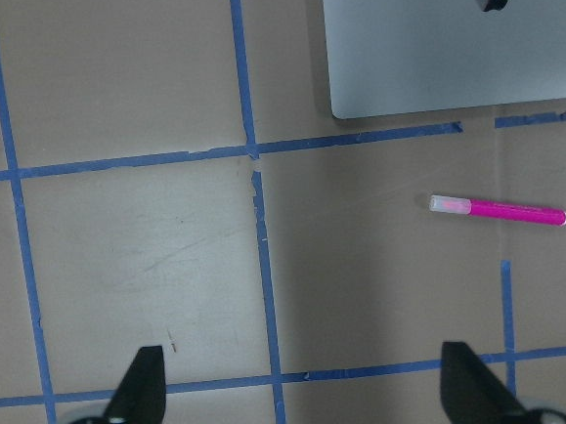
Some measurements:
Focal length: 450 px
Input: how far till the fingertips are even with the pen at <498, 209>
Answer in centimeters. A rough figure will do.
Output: 28 centimeters forward.
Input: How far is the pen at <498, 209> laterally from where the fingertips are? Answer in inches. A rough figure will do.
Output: My estimate is 8 inches right.
